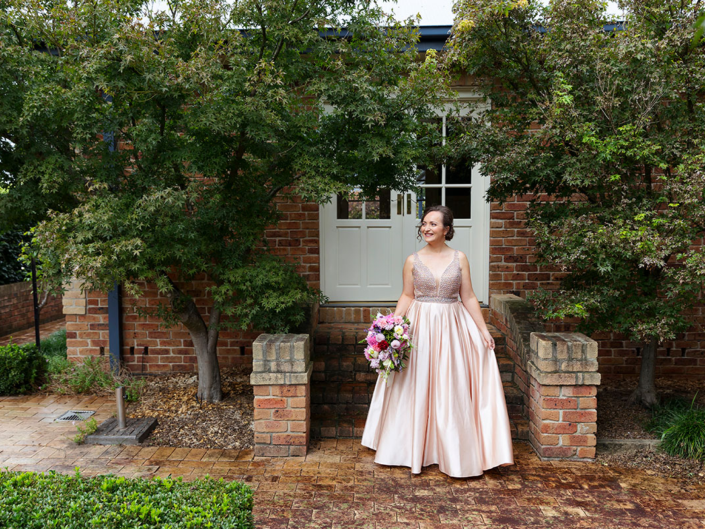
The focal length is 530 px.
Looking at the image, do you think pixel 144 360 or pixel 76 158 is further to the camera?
pixel 144 360

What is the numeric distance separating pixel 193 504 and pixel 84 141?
3.10 metres

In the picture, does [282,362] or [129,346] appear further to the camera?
[129,346]

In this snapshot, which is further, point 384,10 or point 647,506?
point 384,10

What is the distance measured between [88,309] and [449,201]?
4406mm

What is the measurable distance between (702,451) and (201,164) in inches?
175

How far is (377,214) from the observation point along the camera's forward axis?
6.24 metres

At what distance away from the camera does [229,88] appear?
3.94m

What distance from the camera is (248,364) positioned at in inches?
243

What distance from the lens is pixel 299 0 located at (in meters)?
4.23

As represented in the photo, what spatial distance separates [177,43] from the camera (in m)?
4.20

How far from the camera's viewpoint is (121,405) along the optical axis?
4.56 meters

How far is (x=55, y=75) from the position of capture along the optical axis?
4107 mm

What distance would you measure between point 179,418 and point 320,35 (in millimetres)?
3739

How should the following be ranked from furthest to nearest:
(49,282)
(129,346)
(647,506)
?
(129,346) > (49,282) > (647,506)

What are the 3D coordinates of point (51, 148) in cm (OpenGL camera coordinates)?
(-245, 94, -426)

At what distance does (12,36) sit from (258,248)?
2.79 meters

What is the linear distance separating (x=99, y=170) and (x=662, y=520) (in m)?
4.69

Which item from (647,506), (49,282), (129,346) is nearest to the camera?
(647,506)

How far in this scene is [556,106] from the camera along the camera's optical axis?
4.09m

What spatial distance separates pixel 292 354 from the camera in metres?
4.06

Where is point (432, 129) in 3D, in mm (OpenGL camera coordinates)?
(709, 1195, -4722)

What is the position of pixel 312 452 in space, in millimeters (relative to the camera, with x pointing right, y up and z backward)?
(-321, -1490, -4194)
